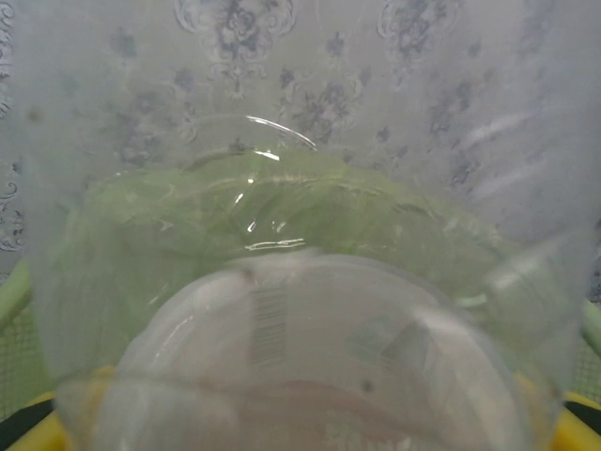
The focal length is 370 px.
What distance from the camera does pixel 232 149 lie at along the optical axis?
241 mm

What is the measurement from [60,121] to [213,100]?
0.080 m

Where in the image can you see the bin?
[283,201]

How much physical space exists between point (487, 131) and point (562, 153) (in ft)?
0.501

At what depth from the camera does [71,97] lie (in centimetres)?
18.3

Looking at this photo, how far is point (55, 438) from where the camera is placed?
5.4cm

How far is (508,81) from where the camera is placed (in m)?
0.300

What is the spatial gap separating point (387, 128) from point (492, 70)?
0.094m

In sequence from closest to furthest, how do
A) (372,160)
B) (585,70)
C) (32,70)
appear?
(32,70) < (372,160) < (585,70)

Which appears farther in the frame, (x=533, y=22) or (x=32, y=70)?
(x=533, y=22)

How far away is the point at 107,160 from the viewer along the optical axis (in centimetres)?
21.2

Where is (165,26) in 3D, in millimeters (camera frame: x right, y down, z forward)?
(-68, -97, 178)

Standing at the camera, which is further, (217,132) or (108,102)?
(217,132)

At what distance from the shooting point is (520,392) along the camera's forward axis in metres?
0.068

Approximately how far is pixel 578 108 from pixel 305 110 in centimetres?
30.7

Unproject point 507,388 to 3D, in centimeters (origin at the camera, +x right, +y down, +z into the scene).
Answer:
(3.8, 3.1, 6.9)

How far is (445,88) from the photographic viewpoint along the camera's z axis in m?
0.278

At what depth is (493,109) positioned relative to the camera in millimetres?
317
